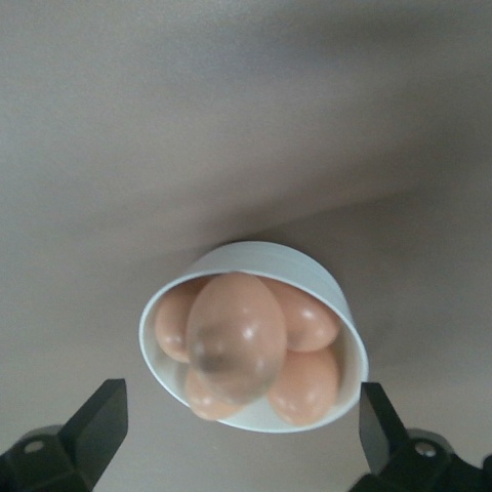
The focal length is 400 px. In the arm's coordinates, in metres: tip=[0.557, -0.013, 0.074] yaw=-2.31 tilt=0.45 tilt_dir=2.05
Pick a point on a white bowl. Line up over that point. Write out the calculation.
White bowl: at (306, 268)
Going straight down, the gripper lands at: (248, 386)
Gap right in the image ~ 0.019 m
Gap up in the image ~ 0.025 m
Image right, in the arm's axes = (cos(yaw), sin(yaw)) = (cos(-2.31), sin(-2.31)) = (-0.674, -0.739)
Image up, in the arm's axes = (-sin(yaw), cos(yaw)) = (0.739, -0.674)
Move = gap right * image right + gap up * image up = 0.019 * (-0.674, -0.739) + 0.025 * (0.739, -0.674) = (0.006, -0.031) m
Goal = tip + move = (0.557, -0.013) + (0.006, -0.031) = (0.563, -0.044) m
Length of the move = sqrt(0.006**2 + (-0.031)**2) = 0.032 m
Lined up to begin with (within 0.02 m)? 0.032 >= 0.02, so no
